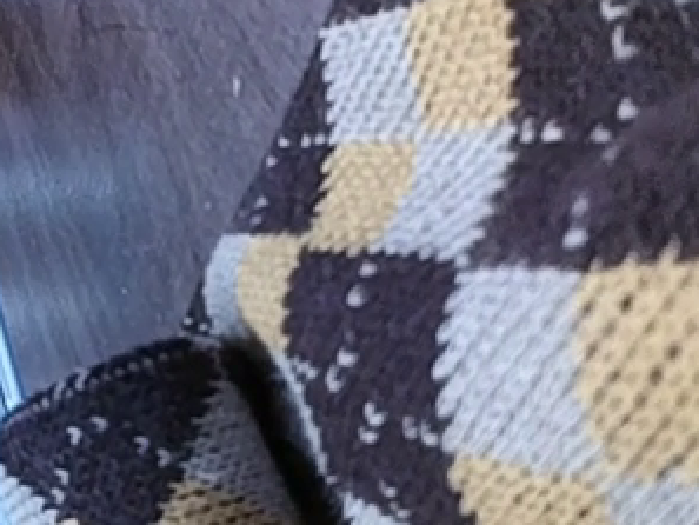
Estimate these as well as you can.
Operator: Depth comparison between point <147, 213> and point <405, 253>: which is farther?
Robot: Point <147, 213>.
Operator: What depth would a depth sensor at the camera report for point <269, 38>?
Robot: 95 mm.
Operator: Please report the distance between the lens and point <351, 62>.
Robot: 78 mm.
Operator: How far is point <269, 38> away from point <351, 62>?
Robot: 21 mm.
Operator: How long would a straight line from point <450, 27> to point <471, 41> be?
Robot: 3 mm.
